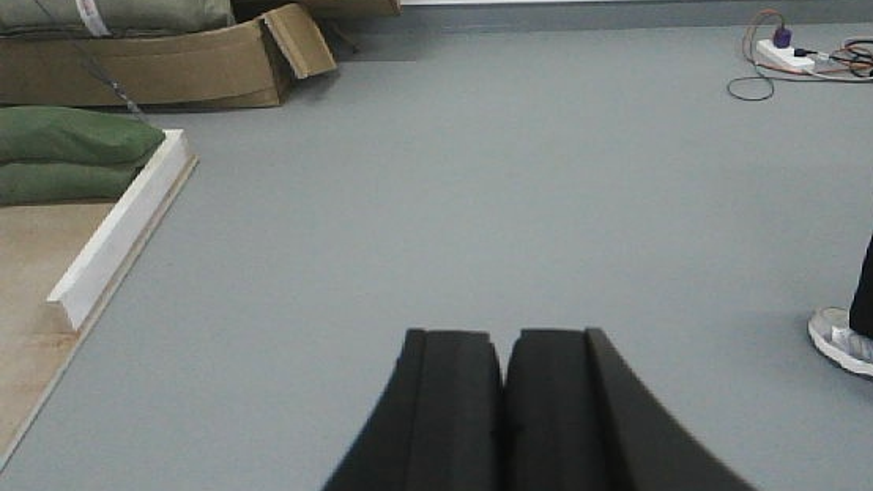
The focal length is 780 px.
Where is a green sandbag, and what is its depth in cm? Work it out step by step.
Location: (37, 134)
Edge pixels: (80, 163), (82, 110)
Size in pixels = √((82 - 80)² + (163 - 110)²) = 53 px
Physical size ≈ 12.8 cm
Depth = focal length · physical size / size in pixels = 780 · 12.8 / 53 = 188.4 cm
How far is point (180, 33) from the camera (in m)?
2.120
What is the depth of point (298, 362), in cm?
139.1
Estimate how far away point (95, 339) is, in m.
1.453
